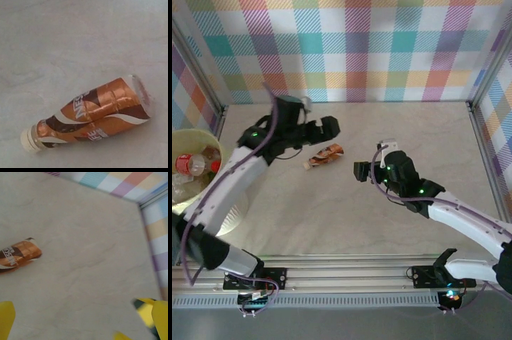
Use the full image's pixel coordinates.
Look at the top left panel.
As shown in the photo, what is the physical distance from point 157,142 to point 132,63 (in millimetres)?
140

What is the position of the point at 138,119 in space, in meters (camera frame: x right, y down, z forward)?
(0.059, 0.038, 0.320)

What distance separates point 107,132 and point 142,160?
0.166 feet

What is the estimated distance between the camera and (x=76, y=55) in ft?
1.63

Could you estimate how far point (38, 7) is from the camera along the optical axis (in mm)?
649

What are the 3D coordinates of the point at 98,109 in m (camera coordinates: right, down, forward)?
(0.017, 0.028, 0.325)

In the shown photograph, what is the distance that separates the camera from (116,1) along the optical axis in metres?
0.56

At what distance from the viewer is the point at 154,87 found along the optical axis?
1.268 ft

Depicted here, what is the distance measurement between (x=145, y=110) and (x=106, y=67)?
14.6 centimetres

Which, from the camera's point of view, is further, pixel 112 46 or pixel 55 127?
pixel 112 46

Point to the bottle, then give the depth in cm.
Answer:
[92, 119], 32.9 cm

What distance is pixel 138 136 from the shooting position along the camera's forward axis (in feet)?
1.14

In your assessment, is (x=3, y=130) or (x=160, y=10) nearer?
(x=3, y=130)

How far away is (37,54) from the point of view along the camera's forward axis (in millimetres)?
544

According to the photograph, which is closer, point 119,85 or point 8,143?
point 119,85

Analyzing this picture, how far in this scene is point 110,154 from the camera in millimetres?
347

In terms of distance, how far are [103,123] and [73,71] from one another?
0.531 ft

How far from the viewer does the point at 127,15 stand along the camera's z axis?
0.51 metres
